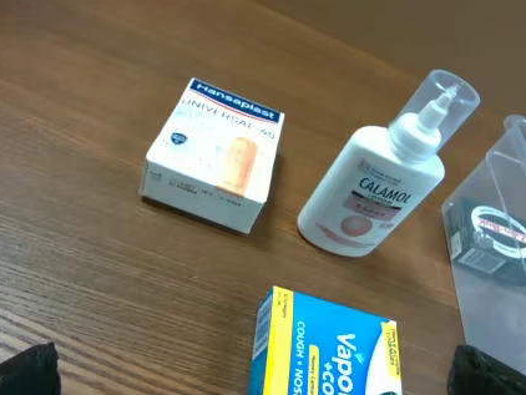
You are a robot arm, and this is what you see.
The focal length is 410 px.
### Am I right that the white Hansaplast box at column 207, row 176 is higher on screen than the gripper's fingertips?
yep

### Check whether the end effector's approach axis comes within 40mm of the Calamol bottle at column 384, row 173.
nope

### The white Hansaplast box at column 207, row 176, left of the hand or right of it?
left

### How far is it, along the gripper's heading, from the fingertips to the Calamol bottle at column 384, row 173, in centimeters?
15.7cm

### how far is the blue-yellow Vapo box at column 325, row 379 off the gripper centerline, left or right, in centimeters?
right by 3.6cm

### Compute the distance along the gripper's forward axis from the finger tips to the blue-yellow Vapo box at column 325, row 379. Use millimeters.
78mm

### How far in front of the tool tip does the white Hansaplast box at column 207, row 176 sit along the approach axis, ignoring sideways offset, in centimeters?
17.1cm

